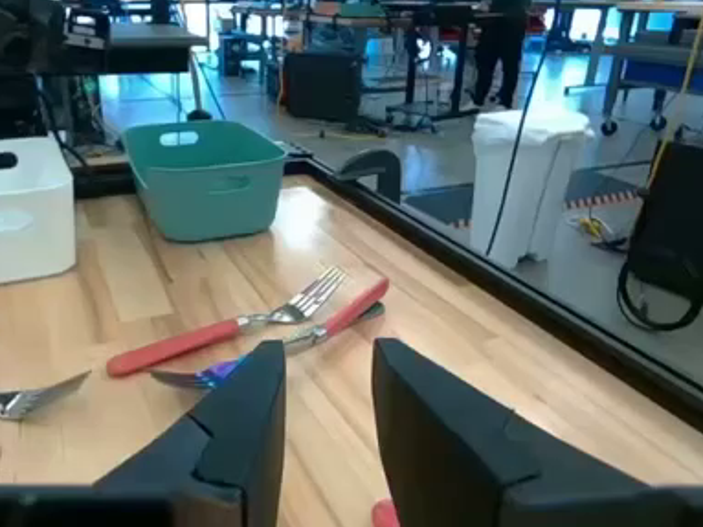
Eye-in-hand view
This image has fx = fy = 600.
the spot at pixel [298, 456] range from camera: 32.5 centimetres
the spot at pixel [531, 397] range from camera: 39.2 centimetres
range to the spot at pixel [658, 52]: 427.8 centimetres
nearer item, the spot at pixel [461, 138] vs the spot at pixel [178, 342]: the spot at pixel [178, 342]
